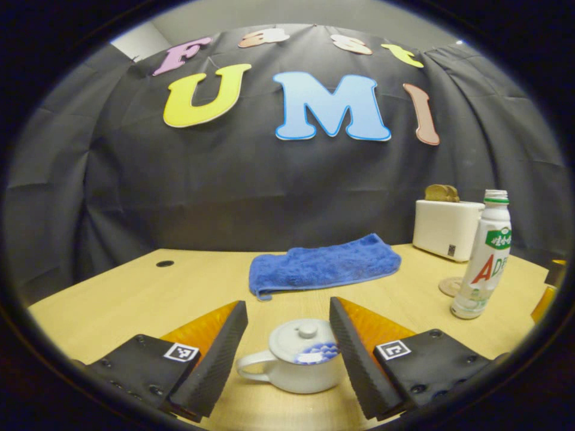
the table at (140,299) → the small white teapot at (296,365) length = 14.2 inches
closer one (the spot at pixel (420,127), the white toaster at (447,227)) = the white toaster at (447,227)
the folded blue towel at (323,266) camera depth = 15.4 inches
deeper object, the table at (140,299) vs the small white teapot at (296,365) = the table
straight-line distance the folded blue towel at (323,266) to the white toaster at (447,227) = 14.0 inches
